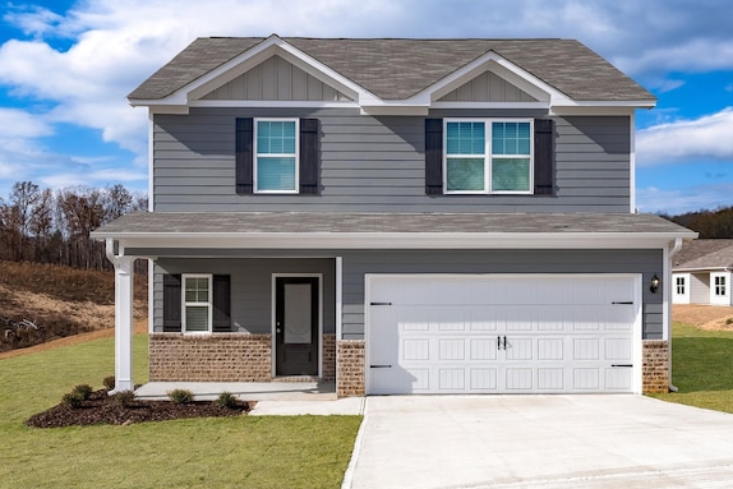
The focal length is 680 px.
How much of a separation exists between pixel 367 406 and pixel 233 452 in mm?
3420

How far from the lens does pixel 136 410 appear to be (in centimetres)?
1081

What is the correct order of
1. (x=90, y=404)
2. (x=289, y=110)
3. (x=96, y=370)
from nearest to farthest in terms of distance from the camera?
1. (x=90, y=404)
2. (x=289, y=110)
3. (x=96, y=370)

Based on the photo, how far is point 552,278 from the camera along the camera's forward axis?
12427 mm

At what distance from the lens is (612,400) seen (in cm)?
1173

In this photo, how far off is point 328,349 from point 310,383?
0.81 m

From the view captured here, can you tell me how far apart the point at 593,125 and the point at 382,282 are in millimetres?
5613

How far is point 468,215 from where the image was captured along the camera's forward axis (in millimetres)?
13458

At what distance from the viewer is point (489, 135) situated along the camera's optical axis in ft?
45.3

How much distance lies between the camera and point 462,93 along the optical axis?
13.8 metres

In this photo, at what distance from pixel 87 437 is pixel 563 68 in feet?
39.7

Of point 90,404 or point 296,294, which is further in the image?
point 296,294

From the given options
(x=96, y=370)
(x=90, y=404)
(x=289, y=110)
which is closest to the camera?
(x=90, y=404)

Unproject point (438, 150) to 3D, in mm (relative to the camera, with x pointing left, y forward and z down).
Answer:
(-1462, 13722, -1914)

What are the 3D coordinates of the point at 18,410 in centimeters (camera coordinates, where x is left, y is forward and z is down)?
(594, 1163, 284)

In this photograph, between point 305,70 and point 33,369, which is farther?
point 33,369

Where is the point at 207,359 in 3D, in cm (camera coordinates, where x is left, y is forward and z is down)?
(329, 1404, 238)

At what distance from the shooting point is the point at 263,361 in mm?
14051

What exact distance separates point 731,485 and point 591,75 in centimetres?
1050

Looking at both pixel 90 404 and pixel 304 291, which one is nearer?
pixel 90 404

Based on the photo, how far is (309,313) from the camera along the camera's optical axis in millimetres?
14272

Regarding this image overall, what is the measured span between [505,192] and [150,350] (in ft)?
26.2

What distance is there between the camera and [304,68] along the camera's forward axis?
13.9 m
